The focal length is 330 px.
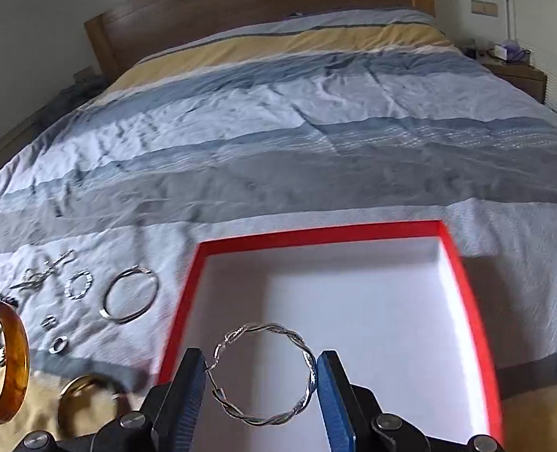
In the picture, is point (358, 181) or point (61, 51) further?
point (61, 51)

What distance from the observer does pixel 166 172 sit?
512 mm

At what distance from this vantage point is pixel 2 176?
825mm

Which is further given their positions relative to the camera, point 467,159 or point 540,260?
point 467,159

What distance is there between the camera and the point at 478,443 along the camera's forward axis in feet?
0.18

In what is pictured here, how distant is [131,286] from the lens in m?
0.32

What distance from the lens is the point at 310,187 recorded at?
38.4cm

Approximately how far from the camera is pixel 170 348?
21.3 cm

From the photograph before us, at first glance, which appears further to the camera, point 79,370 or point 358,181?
point 358,181

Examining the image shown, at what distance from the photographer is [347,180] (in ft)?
1.25

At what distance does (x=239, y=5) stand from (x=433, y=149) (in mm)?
1492

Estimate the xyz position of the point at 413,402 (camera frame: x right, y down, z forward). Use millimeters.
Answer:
(89, 110, 179)

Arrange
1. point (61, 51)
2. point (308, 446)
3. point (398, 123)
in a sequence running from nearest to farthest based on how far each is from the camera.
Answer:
point (308, 446) < point (398, 123) < point (61, 51)

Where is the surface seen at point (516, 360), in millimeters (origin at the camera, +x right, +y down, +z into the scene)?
(171, 87, 176)

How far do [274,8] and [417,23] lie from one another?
71.0 cm

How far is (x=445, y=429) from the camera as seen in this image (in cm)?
15.8

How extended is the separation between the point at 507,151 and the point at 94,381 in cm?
57.3

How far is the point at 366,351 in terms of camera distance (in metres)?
0.22

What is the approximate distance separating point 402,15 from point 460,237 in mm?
1342

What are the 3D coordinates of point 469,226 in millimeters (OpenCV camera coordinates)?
(183, -5, 282)

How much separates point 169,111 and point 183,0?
1093 mm

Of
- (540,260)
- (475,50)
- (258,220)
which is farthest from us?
(475,50)

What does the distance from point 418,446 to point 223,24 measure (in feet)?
6.02
